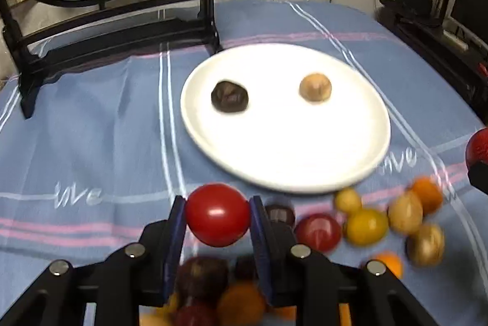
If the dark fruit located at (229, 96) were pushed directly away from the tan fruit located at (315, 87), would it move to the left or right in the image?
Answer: left
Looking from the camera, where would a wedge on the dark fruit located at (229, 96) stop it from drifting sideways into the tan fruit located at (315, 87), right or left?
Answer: right
